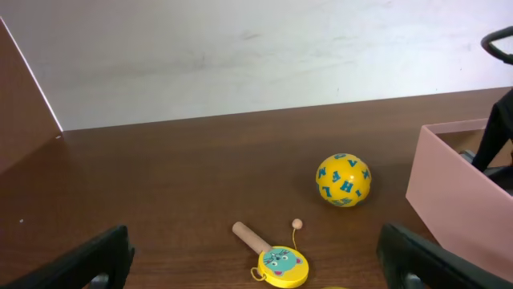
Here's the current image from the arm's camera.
**Question:** I'm aiming for the yellow rattle drum @ (x=282, y=268): left or right from here?
a: right
b: left
**Answer:** a

**Question:** Along the approach axis only, how far from the fingertips to the yellow ball @ (x=342, y=177)?
a: 19 centimeters
b: 39 centimeters
**Answer:** a

**Question:** left or right of the jaws: the yellow ball @ (x=342, y=177)
a: right
b: left
**Answer:** a

